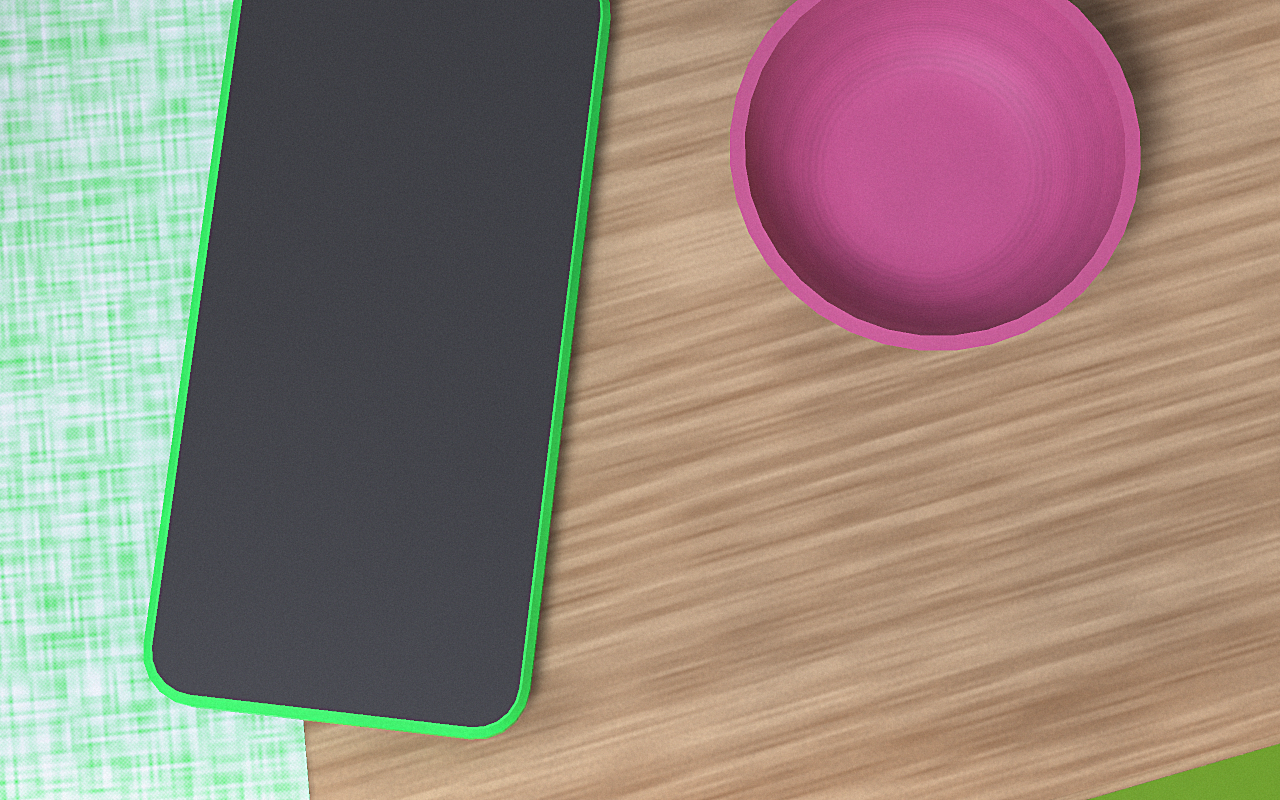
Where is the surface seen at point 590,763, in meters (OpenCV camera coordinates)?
(-0.010, 0.072, 0.649)

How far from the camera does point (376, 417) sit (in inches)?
25.66

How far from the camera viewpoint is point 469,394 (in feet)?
2.141

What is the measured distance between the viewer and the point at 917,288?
0.660 metres

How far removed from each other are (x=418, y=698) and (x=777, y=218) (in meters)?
0.118

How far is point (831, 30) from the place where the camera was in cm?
65.9

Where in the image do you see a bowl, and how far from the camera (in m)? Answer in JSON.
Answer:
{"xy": [935, 163], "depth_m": 0.665}

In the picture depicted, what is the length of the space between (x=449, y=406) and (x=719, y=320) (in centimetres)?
5.8

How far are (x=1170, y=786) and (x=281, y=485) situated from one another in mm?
886

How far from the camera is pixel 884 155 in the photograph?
0.666 metres

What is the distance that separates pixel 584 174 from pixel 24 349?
4.65 inches

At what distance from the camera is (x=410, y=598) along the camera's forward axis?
0.646 m

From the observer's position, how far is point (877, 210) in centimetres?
66.4

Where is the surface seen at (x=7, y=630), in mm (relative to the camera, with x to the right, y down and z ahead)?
(-125, 46, 653)

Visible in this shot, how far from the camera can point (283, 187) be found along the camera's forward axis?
25.95 inches
